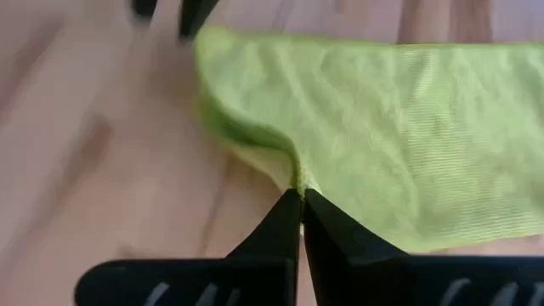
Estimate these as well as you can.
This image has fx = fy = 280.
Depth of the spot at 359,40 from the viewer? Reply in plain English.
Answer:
The spot at 359,40 has a depth from the camera of 22.9 centimeters.
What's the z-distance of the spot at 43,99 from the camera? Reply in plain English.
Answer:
The spot at 43,99 has a depth from the camera of 16.9 centimeters.
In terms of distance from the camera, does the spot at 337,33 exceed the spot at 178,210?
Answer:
Yes.
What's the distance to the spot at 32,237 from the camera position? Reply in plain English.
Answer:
Along the camera's viewing axis, the spot at 32,237 is 14.5 centimeters out.
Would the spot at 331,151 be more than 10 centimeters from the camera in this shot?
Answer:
Yes.
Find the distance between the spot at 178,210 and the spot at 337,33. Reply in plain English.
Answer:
The distance of the spot at 178,210 from the spot at 337,33 is about 18.3 centimeters.
